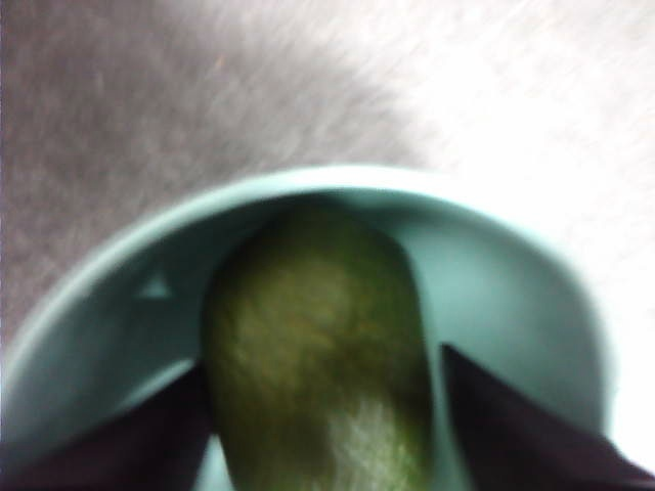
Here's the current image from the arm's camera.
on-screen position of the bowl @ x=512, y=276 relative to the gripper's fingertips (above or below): above
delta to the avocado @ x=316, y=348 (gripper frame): 0.2 in to the left, 0.8 in up, 1.1 in back
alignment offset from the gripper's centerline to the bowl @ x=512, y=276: 2.3 in to the right, 0.2 in up
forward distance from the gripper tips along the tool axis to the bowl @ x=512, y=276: 1.6 in
